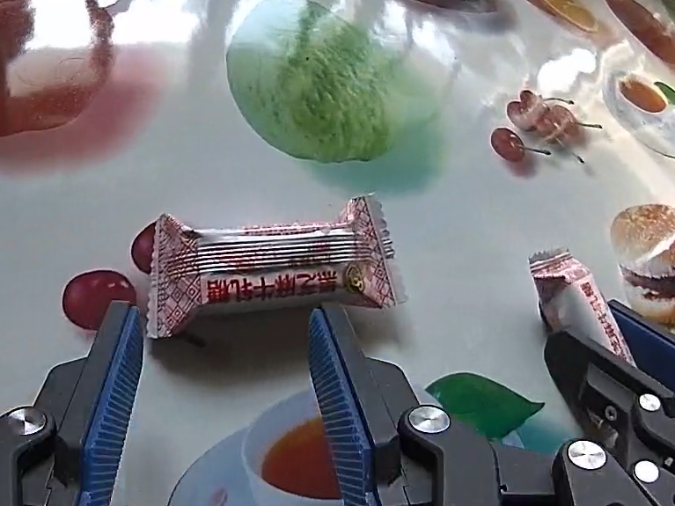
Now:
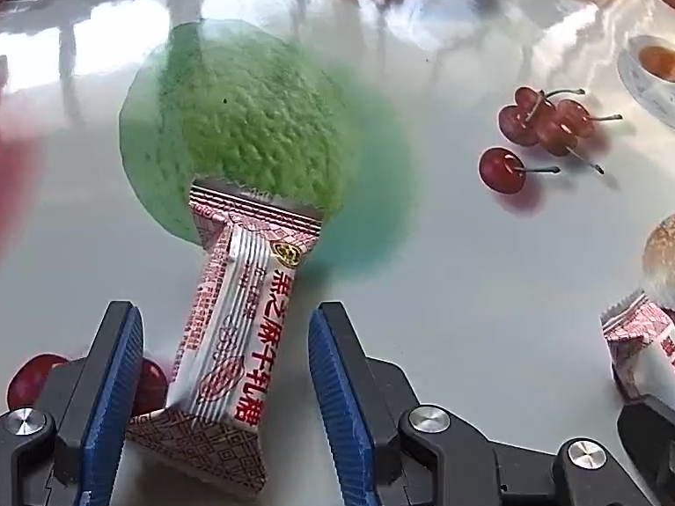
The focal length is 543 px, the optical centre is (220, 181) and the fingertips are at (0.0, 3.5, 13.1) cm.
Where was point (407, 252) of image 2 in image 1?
[438, 187]
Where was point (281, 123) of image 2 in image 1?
[349, 81]
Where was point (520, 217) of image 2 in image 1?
[518, 179]
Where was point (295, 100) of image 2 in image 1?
[358, 67]
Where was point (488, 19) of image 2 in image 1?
[503, 38]
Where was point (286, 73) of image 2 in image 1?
[352, 47]
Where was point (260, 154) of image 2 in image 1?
[333, 100]
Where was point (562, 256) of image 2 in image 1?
[547, 214]
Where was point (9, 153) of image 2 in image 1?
[132, 69]
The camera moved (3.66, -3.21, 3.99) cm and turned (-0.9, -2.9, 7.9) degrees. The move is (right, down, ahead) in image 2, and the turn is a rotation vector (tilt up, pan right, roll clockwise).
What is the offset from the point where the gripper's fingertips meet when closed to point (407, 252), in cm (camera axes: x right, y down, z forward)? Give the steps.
Match in image 1: (438, 187)
Lens distortion: small
With the camera's turn undone = (438, 187) rotated by (0.9, 2.9, -7.9) degrees = (469, 146)
Parallax in y = 146 - 252 = -106 px
Pixels from centre = 146 - 181 = -35 px
Depth = (focal length * move down - pixels from centre * move ahead) / parallax = (543 * (-3.21) - (-35) * 3.99) / (-106) = (-1743.03 - (-139.65)) / (-106) = -1603.38 / (-106) = 15.1 cm
Right of the camera ≈ 5.5 cm
Down from the camera ≈ 2.1 cm
From the fingertips = (right, down, depth) - fingertips = (5.5, 2.1, 15.1) - (0.0, 3.5, 13.1) = (5.5, -1.4, 2.0) cm
Would the fingertips close on that exact spot? no
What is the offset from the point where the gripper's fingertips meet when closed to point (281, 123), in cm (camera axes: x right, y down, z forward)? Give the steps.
Match in image 1: (349, 81)
Lens distortion: small
With the camera's turn undone = (349, 81) rotated by (0.9, 2.9, -7.9) degrees = (363, 52)
Parallax in x = 363 - 281 = 82 px
Pixels from centre = 363 - 220 = 143 px
Depth = (focal length * move right - pixels from centre * move ahead) / parallax = (543 * 3.66 - 143 * 3.99) / 82 = (1987.38 - 570.57) / 82 = 1416.81 / 82 = 17.3 cm
Right of the camera = (x - centre x) * depth / focal length = (281 - 220) * 17.3 / 543 = 1.9 cm
Down from the camera = (y - centre y) * depth / focal length = (123 - 181) * 17.3 / 543 = -1.8 cm
From the fingertips = (right, down, depth) - fingertips = (1.9, -1.8, 17.3) - (0.0, 3.5, 13.1) = (1.9, -5.3, 4.2) cm
Would the fingertips close on that exact spot? no
